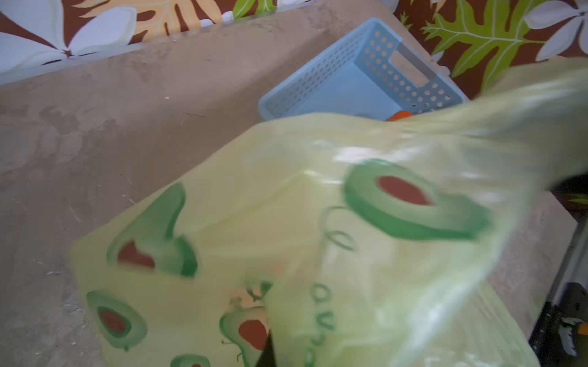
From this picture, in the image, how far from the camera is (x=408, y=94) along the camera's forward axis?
1.310 ft

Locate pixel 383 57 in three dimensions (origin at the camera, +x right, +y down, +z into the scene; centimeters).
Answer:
(17.2, -22.0, 39.0)

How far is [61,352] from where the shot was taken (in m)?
0.202

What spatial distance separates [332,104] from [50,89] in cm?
41.7

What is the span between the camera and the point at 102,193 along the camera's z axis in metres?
0.254

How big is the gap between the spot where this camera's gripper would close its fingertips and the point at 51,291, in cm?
28.4

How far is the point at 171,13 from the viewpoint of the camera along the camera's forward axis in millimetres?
354

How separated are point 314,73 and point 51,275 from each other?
0.394 m

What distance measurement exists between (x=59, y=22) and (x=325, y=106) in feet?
1.318

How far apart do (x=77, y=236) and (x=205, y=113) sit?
21.2cm

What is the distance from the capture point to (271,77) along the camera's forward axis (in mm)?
374

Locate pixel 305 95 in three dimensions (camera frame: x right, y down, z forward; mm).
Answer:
(22, -137, 351)

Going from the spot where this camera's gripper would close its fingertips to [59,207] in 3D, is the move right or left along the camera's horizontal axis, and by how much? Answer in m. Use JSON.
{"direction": "left", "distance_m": 0.271}

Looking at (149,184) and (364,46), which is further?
(364,46)

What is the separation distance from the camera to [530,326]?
0.330 metres

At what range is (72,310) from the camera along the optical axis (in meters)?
0.213

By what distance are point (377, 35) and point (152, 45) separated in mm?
388

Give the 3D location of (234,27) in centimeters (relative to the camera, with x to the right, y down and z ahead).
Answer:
(-11.1, -27.5, 39.3)

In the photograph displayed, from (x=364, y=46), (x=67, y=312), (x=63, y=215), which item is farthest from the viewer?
(x=364, y=46)

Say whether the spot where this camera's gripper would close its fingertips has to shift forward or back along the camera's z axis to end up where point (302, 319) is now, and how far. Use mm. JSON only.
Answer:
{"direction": "back", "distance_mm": 23}

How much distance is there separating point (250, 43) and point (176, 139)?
0.226 m

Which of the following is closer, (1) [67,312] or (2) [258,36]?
(1) [67,312]

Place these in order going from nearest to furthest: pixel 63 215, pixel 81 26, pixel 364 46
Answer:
pixel 63 215 < pixel 81 26 < pixel 364 46

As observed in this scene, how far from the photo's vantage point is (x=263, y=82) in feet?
1.201

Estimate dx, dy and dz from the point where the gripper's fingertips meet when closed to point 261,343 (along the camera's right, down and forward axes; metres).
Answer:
(-0.027, 0.080, 0.082)

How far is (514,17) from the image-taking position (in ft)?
1.401

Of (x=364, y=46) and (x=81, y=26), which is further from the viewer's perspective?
(x=364, y=46)
